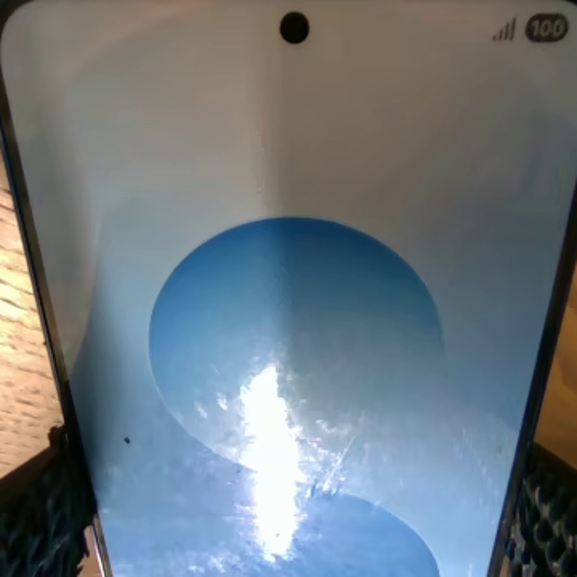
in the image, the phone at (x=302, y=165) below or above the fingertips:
Above.
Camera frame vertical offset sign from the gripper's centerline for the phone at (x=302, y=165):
Up.
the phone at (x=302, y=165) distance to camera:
66 millimeters.
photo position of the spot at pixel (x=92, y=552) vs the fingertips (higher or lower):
Lower.
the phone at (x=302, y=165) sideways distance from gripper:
1 millimeter right.
